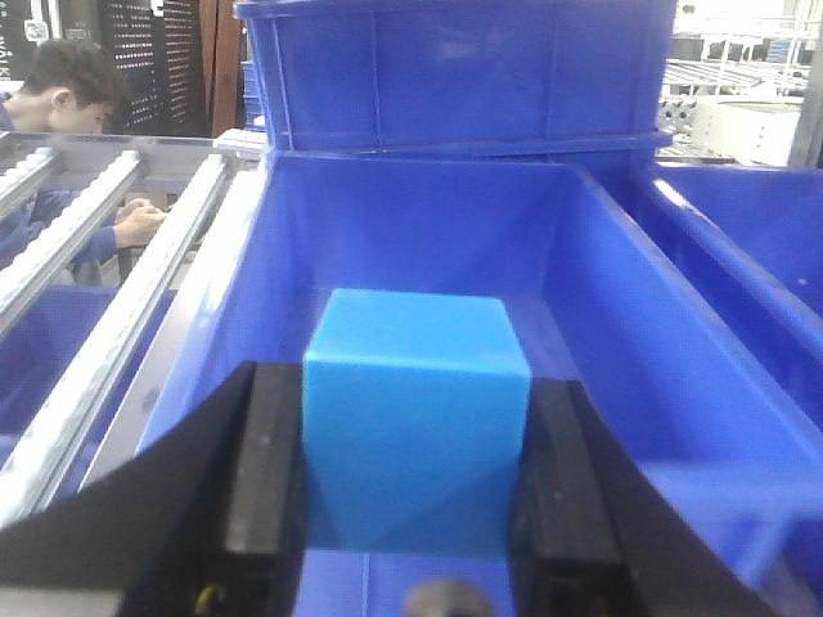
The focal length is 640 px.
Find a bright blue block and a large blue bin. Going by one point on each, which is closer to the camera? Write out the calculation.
Bright blue block: at (418, 378), depth ≈ 9.5 cm
Large blue bin: at (533, 237), depth ≈ 70.2 cm
Depths: 9.5 < 70.2
Answer: bright blue block
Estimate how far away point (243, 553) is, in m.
0.078
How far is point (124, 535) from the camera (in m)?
0.066
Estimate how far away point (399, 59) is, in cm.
65.8
